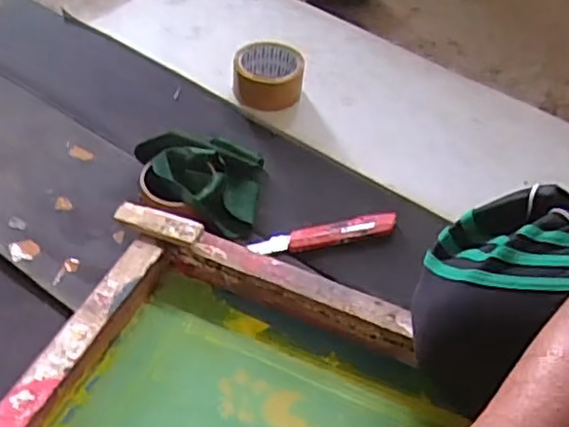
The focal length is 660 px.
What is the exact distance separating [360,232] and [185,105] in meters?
0.299

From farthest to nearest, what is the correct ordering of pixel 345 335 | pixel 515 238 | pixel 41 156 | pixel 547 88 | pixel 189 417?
pixel 547 88, pixel 41 156, pixel 345 335, pixel 189 417, pixel 515 238

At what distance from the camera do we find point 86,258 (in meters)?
0.682

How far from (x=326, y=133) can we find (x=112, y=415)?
47.5 centimetres

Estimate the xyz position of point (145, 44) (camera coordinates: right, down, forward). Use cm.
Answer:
(-20.0, -24.0, 94.7)

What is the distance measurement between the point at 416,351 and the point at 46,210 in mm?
422

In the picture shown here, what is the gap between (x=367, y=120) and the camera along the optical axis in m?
0.902

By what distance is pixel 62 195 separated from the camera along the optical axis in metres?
0.731

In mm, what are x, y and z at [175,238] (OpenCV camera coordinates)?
(-108, 26, 641)

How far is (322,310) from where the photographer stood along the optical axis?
2.021 ft

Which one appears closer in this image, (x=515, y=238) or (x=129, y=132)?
(x=515, y=238)

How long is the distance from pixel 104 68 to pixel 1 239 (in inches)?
12.92

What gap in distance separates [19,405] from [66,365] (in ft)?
0.161

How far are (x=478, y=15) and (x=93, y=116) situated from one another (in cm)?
64.5

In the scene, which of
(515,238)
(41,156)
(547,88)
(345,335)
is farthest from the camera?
(547,88)

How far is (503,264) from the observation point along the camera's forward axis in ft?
1.613

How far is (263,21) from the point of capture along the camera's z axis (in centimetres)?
99.2

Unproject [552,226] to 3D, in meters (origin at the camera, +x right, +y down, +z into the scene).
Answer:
(0.199, 0.010, 0.501)

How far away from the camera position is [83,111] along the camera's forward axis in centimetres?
83.3

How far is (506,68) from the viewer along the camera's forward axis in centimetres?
104.5

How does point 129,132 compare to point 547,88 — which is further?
point 547,88

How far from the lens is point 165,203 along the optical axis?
66.6 cm

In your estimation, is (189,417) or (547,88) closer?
(189,417)
